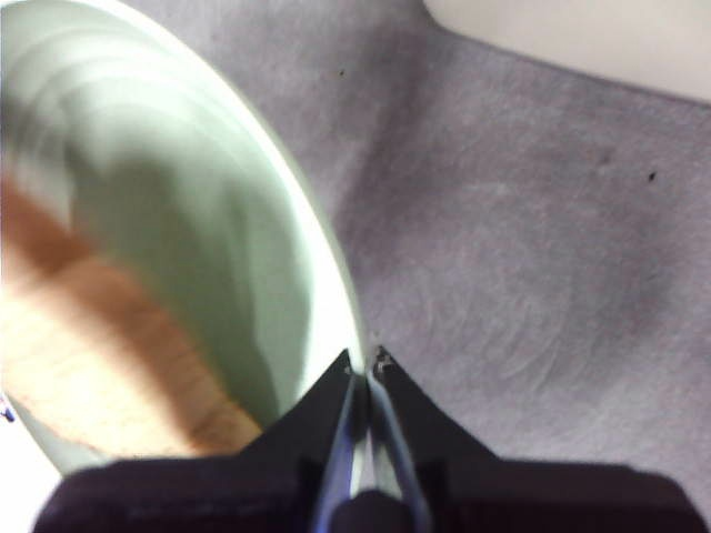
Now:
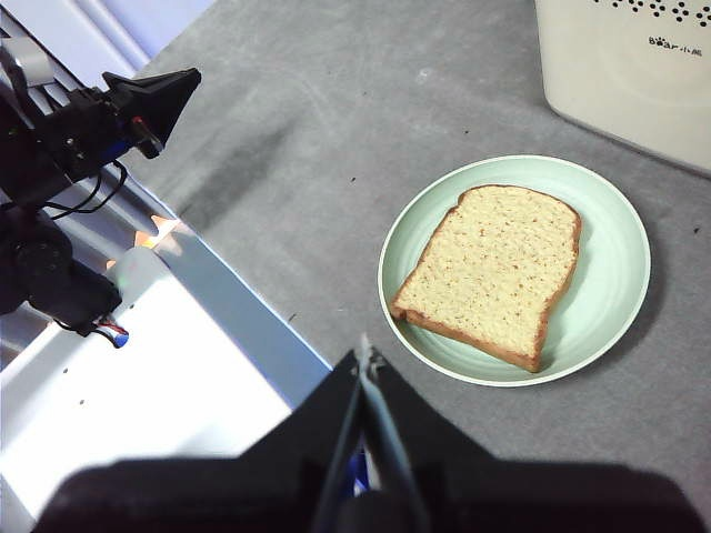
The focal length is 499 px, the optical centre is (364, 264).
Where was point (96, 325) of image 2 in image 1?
out of view
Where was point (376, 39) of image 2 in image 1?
out of view
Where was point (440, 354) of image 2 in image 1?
hidden
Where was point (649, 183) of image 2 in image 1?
[582, 113]
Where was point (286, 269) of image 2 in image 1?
hidden
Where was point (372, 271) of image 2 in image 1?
hidden
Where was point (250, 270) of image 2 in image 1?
hidden
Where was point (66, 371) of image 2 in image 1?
out of view
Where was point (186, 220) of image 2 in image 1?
hidden
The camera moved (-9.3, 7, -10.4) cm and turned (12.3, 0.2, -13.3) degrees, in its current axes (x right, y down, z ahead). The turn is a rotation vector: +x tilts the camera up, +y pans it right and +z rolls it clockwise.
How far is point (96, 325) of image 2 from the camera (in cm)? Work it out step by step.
In image 1: out of view, so can't triangulate
Depth by eye ≈ 51.5 cm
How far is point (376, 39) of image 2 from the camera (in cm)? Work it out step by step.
In image 1: out of view, so can't triangulate
Depth by eye ≈ 60.2 cm
